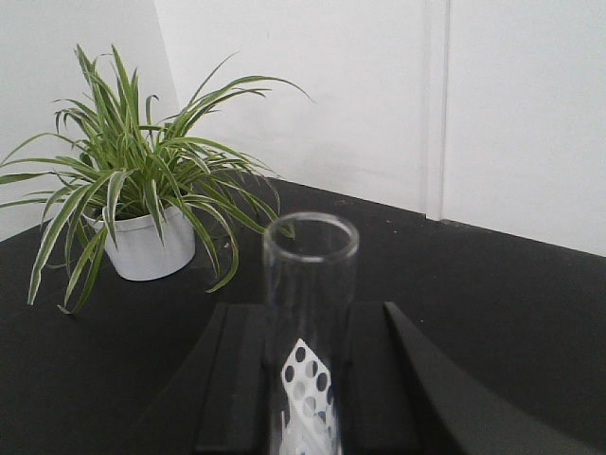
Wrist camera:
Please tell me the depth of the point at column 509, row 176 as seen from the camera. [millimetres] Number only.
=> 765
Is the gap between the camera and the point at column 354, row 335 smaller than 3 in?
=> no
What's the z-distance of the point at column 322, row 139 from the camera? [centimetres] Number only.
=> 97.2
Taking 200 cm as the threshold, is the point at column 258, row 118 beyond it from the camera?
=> no
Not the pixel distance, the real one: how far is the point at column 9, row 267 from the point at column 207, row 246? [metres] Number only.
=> 0.485
